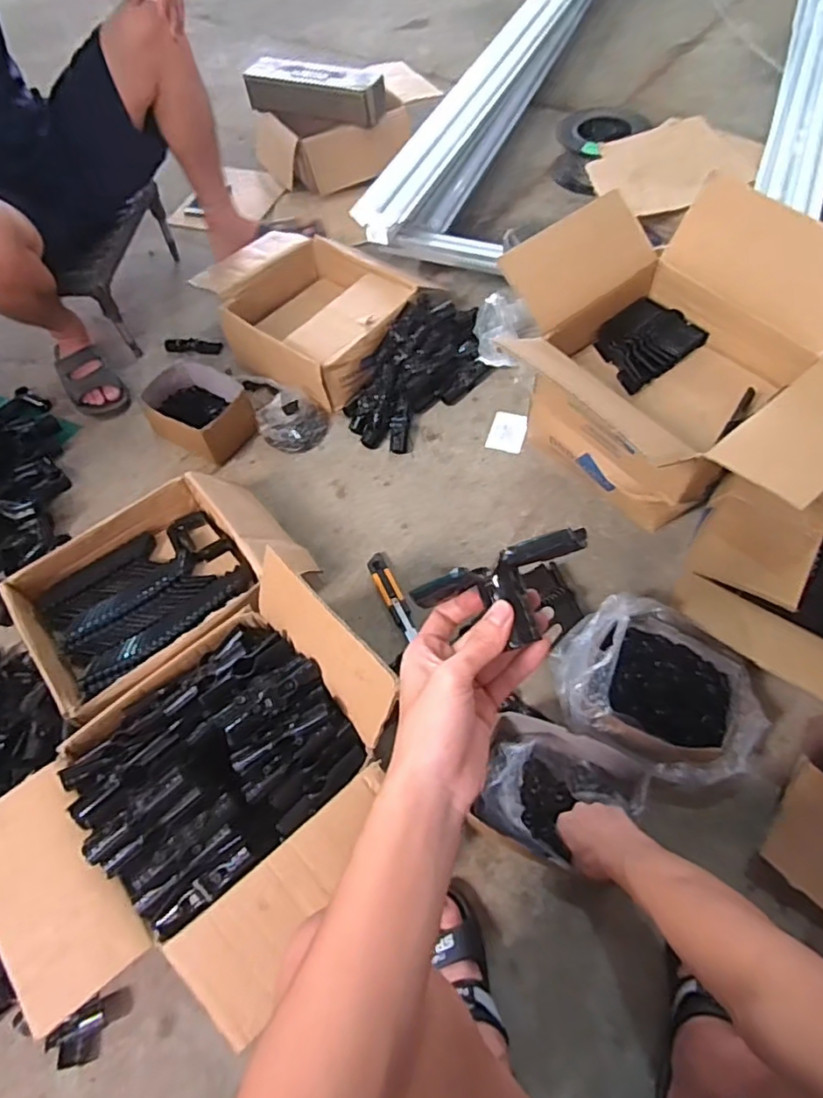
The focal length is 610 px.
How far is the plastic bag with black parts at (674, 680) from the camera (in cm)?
84.9
